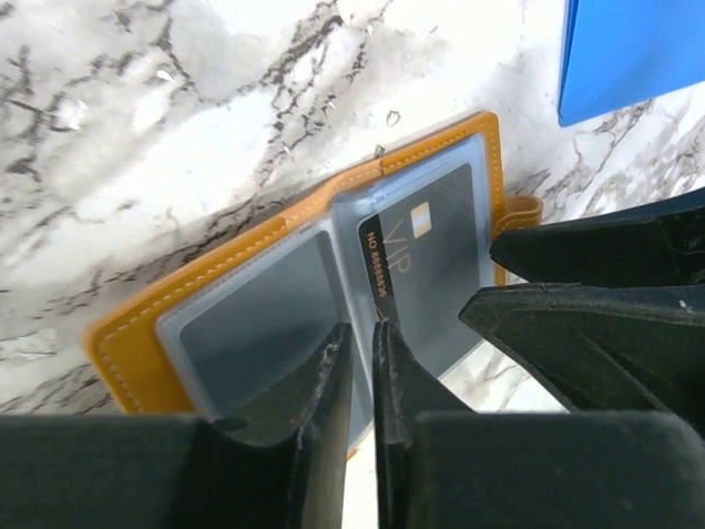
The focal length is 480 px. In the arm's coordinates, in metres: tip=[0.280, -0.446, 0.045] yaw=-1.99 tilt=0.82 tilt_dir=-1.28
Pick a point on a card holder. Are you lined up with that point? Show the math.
Card holder: pixel (125, 349)
Going straight down, the gripper lands at: (340, 316)
Offset right in the picture ≈ -0.064 m
Offset up in the picture ≈ 0.010 m (measured parallel to the ground, though from here the point appears below the landing spot)
Picture right, in the arm's axes = (cos(yaw), sin(yaw)) = (cos(-1.99), sin(-1.99)) = (-0.407, -0.913)
Picture up, in the arm's axes = (-sin(yaw), cos(yaw)) = (0.913, -0.407)
Move = offset right · picture right + offset up · picture up = -0.064 · (-0.407, -0.913) + 0.010 · (0.913, -0.407) = (0.035, 0.054) m
Goal = tip + move = (0.280, -0.446) + (0.035, 0.054) = (0.315, -0.392) m
Length of the move = √(0.035² + 0.054²) = 0.064 m
Lined up (within 0.02 m)? 0.064 ≥ 0.02, so no
